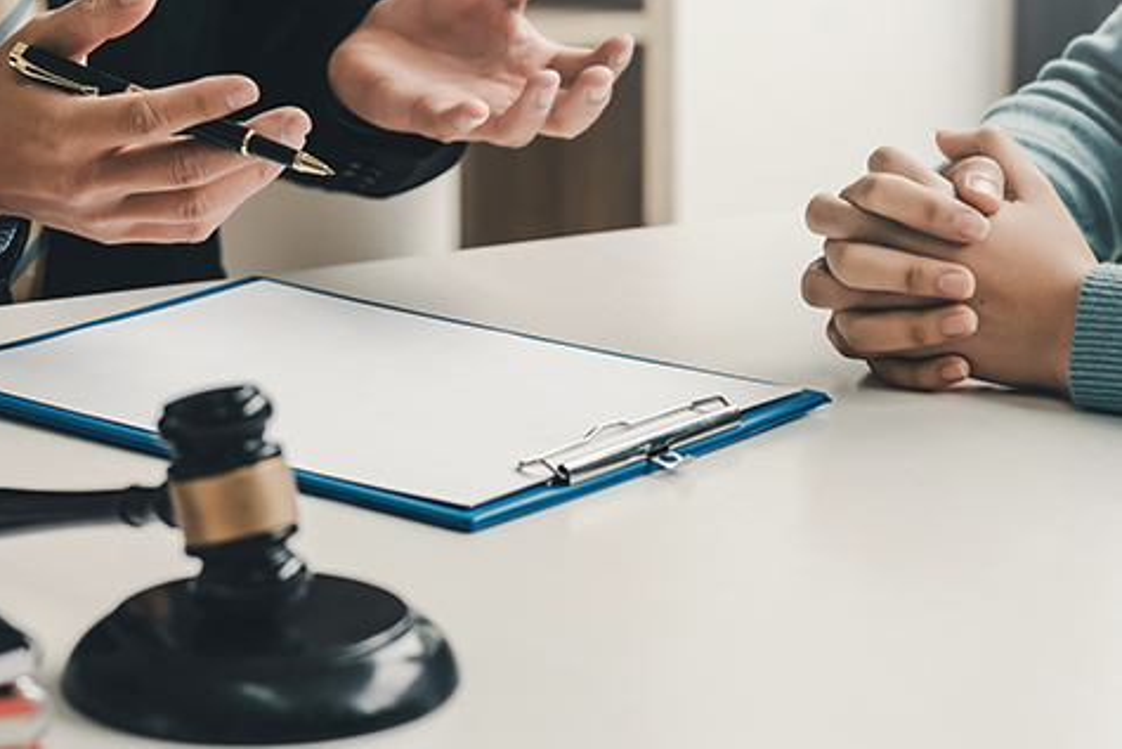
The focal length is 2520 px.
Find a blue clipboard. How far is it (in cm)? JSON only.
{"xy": [501, 506], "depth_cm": 93.9}
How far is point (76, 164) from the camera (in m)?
1.157
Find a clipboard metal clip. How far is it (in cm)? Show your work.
Location: (634, 443)
Edges: (520, 471), (740, 409)
Apparent size = sqrt((740 - 520)**2 + (471 - 409)**2) = 229 px
Actual size ~ 9.0 cm
Depth = focal length * actual size / apparent size = 2520 * 9.0 / 229 = 99.0 cm
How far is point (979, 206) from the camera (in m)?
1.145
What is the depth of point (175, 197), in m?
1.187
